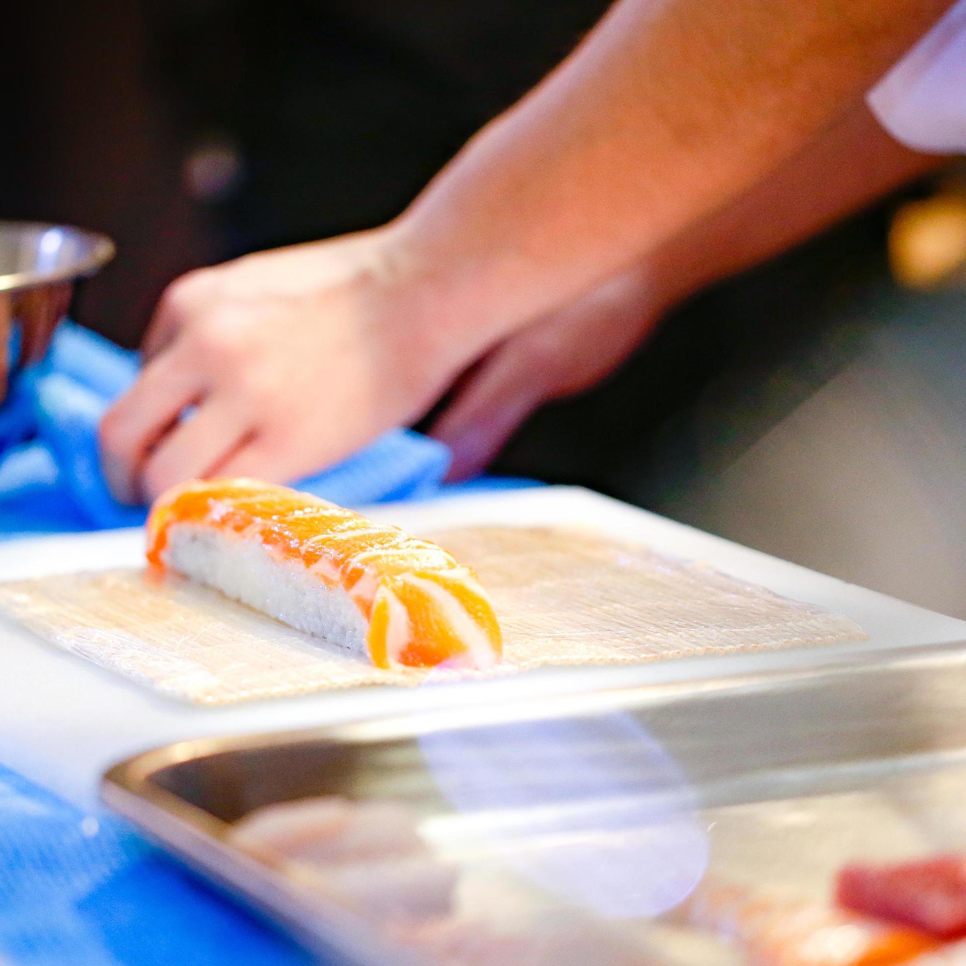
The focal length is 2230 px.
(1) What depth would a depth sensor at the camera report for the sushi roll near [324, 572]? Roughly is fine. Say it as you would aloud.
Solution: six hundred sixty-five millimetres
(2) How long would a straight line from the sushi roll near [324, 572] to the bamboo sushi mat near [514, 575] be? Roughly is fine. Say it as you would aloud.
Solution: ninety-five millimetres
